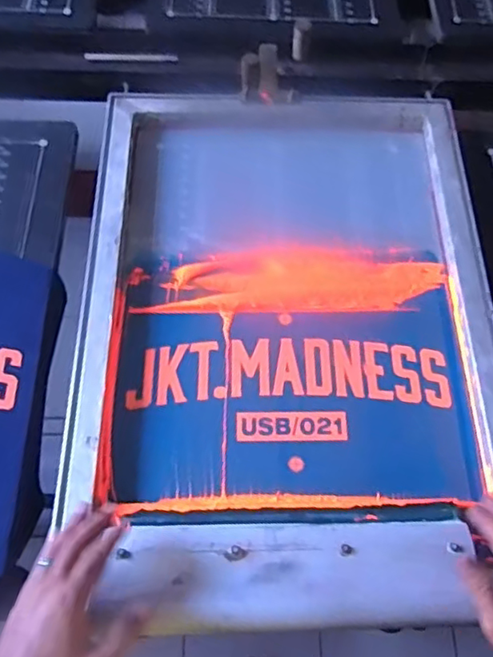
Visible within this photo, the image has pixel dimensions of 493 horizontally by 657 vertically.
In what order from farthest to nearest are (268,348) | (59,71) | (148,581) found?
1. (59,71)
2. (268,348)
3. (148,581)

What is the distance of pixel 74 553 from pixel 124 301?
1.006ft

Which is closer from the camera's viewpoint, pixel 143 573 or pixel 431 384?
pixel 143 573

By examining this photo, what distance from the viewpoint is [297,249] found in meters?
0.758

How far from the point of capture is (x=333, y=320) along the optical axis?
0.690 m

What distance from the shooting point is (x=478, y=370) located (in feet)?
2.034

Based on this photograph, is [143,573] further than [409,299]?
No

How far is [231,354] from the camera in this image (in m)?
0.668

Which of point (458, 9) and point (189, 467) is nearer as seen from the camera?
point (189, 467)

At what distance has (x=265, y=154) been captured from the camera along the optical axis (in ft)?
2.718

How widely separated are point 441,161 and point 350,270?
0.662 ft

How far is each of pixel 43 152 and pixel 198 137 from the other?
202 mm

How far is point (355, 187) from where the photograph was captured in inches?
31.58

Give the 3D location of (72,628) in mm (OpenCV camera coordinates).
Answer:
(-128, 224, 427)

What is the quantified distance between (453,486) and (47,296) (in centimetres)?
49.8

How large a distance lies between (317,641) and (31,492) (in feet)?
2.725

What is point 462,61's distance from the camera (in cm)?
90.9

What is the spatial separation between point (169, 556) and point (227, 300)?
30.1 cm

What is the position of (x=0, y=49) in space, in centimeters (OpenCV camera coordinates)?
(-34.2, -38.5, 89.4)

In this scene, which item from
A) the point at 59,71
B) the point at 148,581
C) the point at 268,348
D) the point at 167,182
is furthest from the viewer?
the point at 59,71

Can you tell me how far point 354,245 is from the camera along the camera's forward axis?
0.757m

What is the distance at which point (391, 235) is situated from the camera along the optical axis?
75.9 centimetres

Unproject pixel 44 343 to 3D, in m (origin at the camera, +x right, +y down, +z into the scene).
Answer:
(-0.231, 0.022, 0.699)
